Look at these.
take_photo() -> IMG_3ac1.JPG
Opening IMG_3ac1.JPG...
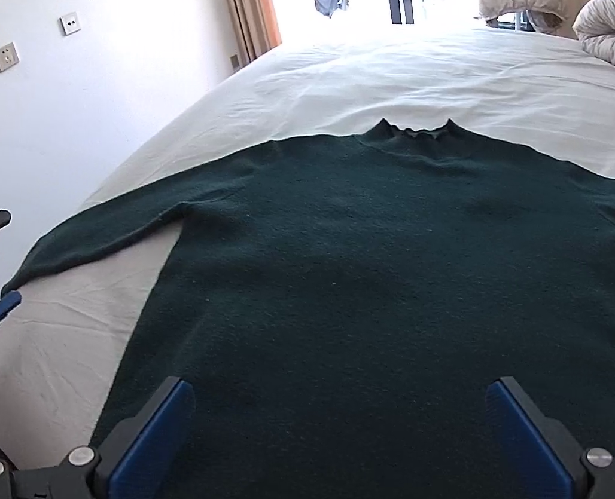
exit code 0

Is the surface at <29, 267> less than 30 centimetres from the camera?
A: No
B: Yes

A: No

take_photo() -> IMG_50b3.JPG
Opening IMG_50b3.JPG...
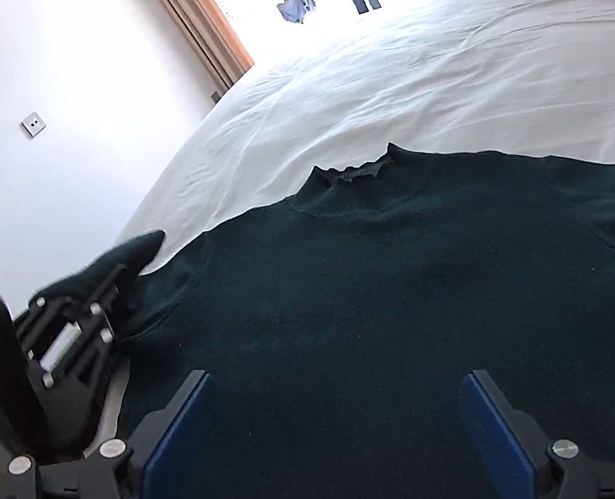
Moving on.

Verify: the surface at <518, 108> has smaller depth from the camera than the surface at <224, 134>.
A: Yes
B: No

A: Yes

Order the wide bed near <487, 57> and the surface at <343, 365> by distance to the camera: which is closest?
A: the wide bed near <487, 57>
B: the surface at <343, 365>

B: the surface at <343, 365>

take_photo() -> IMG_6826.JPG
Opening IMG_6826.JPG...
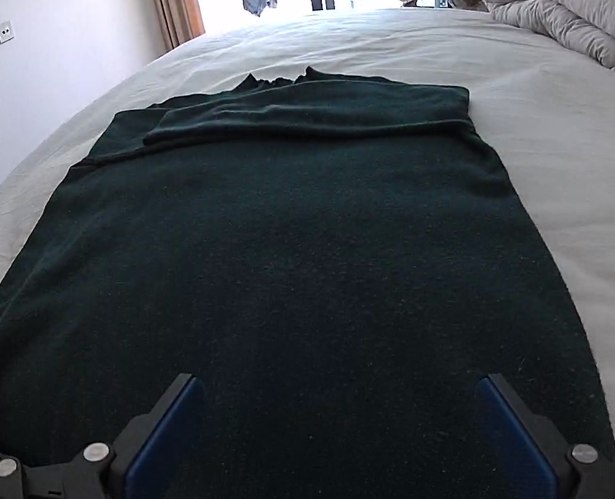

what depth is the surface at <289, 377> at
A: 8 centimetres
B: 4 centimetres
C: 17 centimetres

C: 17 centimetres

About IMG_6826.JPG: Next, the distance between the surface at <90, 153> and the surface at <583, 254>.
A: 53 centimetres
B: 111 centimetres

A: 53 centimetres

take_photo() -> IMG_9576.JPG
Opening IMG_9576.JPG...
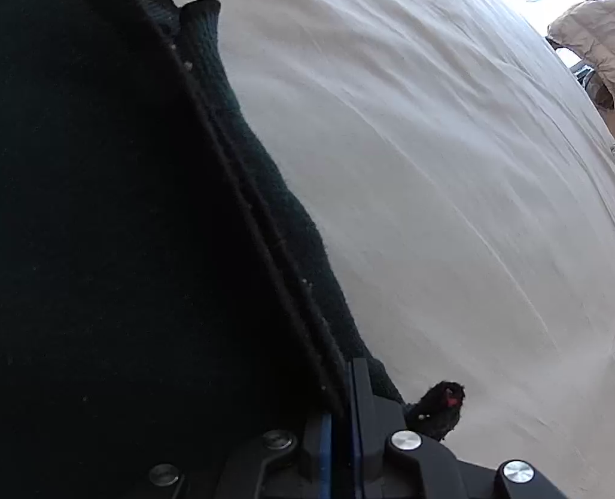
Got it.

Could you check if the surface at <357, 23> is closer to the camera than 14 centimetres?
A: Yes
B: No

B: No

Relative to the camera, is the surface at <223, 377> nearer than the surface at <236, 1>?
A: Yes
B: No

A: Yes

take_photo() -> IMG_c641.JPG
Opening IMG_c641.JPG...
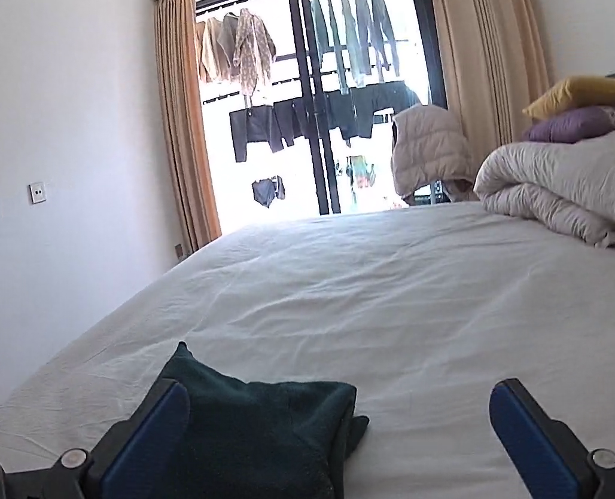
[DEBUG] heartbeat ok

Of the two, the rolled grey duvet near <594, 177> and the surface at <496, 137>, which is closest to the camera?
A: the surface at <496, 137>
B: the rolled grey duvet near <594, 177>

B: the rolled grey duvet near <594, 177>

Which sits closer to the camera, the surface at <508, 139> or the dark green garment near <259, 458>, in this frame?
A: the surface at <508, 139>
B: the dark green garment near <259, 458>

B: the dark green garment near <259, 458>

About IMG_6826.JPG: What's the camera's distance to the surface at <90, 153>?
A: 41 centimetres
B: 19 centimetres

A: 41 centimetres

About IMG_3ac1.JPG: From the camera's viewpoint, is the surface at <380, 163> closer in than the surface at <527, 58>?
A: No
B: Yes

B: Yes

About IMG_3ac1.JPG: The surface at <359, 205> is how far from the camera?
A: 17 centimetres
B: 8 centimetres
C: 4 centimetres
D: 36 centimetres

D: 36 centimetres

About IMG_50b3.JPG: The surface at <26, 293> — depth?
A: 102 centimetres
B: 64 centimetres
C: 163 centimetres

A: 102 centimetres

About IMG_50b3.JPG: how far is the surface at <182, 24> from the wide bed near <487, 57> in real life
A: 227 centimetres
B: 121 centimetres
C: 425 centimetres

A: 227 centimetres

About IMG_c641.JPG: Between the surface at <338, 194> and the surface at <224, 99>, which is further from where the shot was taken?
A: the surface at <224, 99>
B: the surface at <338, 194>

A: the surface at <224, 99>

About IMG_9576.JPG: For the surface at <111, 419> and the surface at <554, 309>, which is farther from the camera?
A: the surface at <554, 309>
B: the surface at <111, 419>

A: the surface at <554, 309>

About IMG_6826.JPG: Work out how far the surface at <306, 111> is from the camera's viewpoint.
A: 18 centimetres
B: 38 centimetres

B: 38 centimetres

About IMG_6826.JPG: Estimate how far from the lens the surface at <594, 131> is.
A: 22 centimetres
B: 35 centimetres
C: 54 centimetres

B: 35 centimetres

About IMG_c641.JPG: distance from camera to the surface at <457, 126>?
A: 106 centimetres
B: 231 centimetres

B: 231 centimetres

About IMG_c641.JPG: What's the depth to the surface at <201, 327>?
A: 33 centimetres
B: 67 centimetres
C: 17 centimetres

B: 67 centimetres

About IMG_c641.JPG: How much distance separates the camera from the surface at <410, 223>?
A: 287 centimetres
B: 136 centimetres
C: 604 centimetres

B: 136 centimetres

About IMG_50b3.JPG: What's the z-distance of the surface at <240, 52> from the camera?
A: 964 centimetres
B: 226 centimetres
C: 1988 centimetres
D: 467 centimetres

B: 226 centimetres

